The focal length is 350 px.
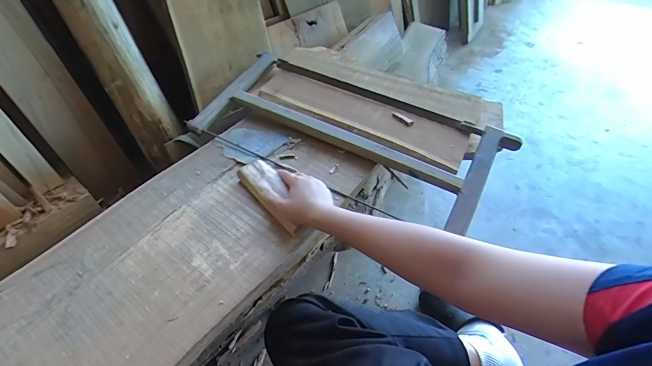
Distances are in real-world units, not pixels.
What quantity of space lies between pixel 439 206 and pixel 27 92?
1.00 meters

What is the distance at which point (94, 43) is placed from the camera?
0.70 metres

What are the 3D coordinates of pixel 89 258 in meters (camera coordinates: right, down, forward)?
(-0.372, 0.119, 0.545)

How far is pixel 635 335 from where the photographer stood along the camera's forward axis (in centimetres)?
22.7

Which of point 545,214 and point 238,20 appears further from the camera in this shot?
point 545,214

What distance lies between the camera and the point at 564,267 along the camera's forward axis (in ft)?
1.03

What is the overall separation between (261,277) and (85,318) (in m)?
0.25

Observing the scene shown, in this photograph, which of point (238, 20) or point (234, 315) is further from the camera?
point (238, 20)

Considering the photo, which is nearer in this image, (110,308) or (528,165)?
(110,308)

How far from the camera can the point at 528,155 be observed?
118.2cm

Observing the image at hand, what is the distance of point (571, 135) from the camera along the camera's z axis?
1.25 meters

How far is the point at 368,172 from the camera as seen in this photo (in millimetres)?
682

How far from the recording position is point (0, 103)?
25.38 inches

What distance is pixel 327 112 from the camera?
2.427ft

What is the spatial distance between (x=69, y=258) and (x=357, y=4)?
100.6cm

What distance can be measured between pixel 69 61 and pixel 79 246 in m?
0.46

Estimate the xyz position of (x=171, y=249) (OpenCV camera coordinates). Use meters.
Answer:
(-0.251, 0.107, 0.561)

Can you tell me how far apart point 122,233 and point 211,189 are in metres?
0.16

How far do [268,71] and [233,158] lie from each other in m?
0.28

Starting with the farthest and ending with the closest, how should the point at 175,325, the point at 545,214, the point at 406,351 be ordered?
the point at 545,214
the point at 406,351
the point at 175,325

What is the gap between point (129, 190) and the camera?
860 mm

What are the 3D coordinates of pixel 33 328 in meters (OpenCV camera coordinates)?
(-0.398, 0.198, 0.471)

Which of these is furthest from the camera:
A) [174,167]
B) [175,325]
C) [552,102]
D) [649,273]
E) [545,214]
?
[552,102]
